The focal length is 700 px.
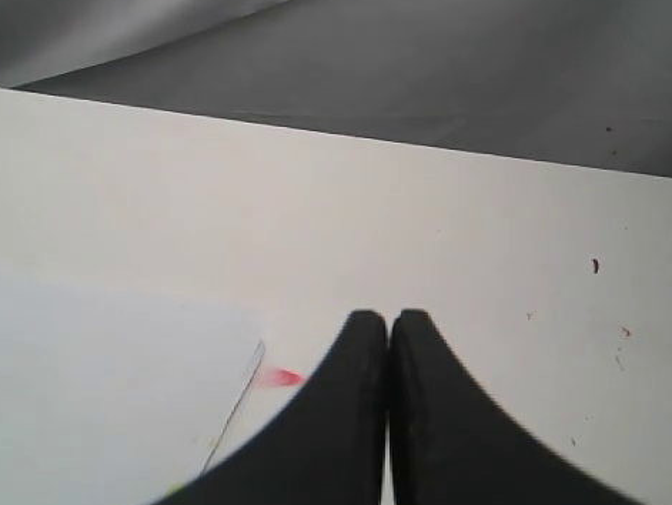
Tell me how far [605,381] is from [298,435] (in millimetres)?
400

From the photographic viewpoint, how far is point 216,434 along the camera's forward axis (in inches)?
16.23

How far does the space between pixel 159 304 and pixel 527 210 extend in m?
0.29

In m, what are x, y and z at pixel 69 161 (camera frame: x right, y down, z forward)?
(-0.235, -0.081, 0.636)

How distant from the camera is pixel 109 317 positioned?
48.5cm

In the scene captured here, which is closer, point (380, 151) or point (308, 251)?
point (308, 251)

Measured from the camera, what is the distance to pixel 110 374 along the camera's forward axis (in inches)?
17.62

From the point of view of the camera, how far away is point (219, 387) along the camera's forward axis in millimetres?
437

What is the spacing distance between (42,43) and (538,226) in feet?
2.48

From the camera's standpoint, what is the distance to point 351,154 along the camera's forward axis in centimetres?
63.5

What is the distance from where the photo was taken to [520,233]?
0.55 m

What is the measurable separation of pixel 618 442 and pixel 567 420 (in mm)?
30

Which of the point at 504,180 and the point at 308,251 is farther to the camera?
the point at 504,180

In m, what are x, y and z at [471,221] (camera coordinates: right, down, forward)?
(0.109, -0.024, 0.558)

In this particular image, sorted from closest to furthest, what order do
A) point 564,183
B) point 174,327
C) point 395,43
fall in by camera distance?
point 174,327, point 564,183, point 395,43

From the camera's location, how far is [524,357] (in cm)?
45.1

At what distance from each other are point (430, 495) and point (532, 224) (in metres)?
0.51

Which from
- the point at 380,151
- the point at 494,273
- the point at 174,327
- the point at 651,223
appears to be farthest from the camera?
the point at 380,151

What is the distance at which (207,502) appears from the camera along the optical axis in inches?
2.51

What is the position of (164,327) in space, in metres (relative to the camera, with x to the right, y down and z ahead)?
(-0.112, 0.049, 0.477)

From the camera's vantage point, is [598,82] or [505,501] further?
[598,82]

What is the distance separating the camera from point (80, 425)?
0.42 meters

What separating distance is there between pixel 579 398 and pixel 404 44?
55.3 centimetres
